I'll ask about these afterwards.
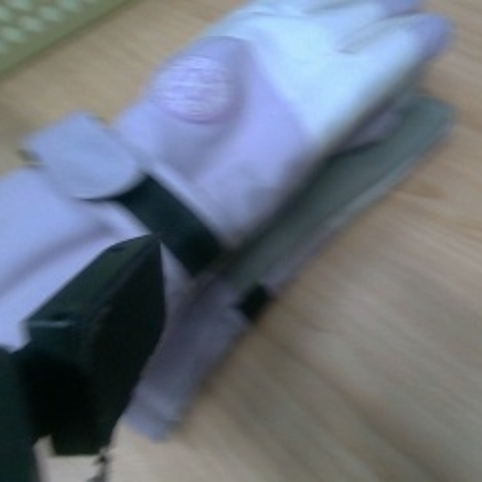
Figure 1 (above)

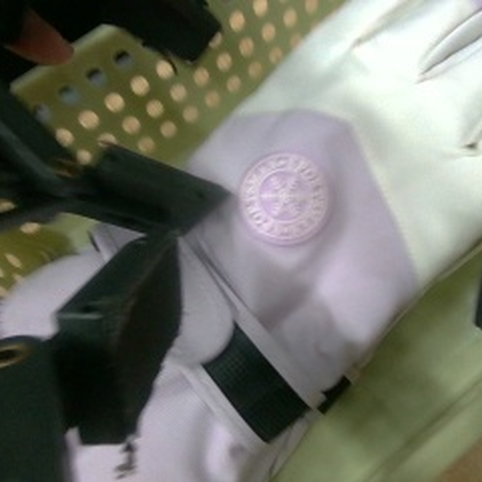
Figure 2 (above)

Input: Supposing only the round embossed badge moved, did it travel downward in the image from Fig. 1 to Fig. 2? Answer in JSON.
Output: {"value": "yes"}
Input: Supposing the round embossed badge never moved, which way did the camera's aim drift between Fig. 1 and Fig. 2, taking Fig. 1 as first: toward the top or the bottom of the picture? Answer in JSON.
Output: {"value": "the top"}
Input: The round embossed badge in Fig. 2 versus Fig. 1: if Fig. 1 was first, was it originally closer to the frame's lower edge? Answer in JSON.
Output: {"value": "no"}
